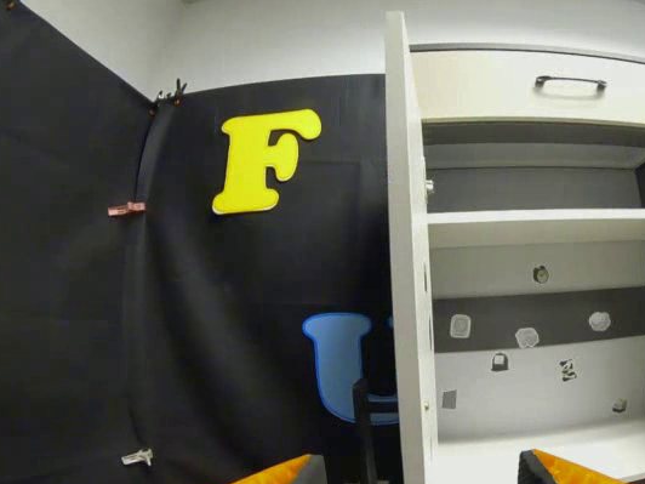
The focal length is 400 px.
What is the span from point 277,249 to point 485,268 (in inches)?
18.35

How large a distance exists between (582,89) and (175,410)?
110.7 cm

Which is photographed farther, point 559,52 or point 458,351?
point 458,351

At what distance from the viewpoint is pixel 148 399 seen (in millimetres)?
833

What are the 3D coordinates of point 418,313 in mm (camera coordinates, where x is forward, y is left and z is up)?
(251, -64, -55)

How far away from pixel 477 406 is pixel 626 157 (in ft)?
2.099

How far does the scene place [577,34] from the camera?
95.0 centimetres

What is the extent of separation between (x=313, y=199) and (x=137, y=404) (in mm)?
726

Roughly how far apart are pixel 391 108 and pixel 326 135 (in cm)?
71.5

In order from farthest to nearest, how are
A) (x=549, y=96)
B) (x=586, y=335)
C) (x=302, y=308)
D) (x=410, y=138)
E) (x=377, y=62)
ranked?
1. (x=377, y=62)
2. (x=302, y=308)
3. (x=586, y=335)
4. (x=549, y=96)
5. (x=410, y=138)

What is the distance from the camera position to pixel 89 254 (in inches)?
32.07

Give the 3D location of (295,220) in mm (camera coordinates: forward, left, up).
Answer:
(907, 65, 58)

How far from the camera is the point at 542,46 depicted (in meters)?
0.437

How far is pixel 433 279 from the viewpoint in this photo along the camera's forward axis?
72.1 cm

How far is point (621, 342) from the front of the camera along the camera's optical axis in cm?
58.2

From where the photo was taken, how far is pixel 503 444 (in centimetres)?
56.9

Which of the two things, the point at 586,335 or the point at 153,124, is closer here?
the point at 586,335

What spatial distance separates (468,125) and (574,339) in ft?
1.698

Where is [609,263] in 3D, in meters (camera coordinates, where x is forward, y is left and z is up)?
(0.619, -0.566, -0.038)

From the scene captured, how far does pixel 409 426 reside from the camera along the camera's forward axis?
225 mm

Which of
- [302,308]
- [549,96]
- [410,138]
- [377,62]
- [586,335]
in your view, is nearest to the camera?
[410,138]

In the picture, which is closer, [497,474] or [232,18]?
[497,474]

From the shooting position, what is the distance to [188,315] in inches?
35.09
